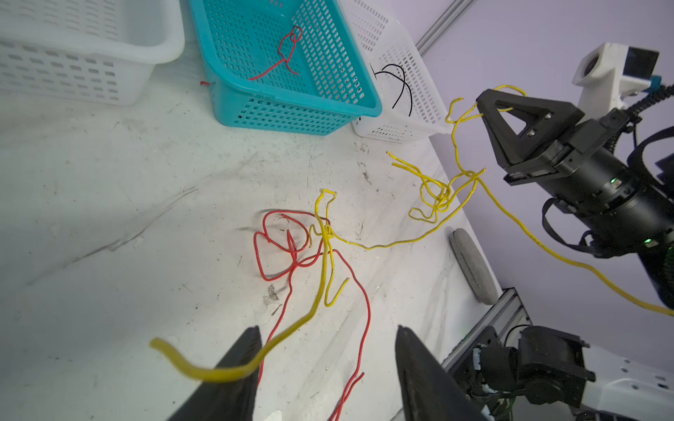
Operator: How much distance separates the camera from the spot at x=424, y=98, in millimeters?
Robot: 590 mm
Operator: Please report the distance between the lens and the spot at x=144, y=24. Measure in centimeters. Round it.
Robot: 25 cm
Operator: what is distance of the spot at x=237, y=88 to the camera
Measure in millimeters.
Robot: 229 mm
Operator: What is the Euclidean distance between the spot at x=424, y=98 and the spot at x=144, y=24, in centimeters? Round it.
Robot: 55 cm
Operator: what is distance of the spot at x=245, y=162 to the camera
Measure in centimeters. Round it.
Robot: 32 cm
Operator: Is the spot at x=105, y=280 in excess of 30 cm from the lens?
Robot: no
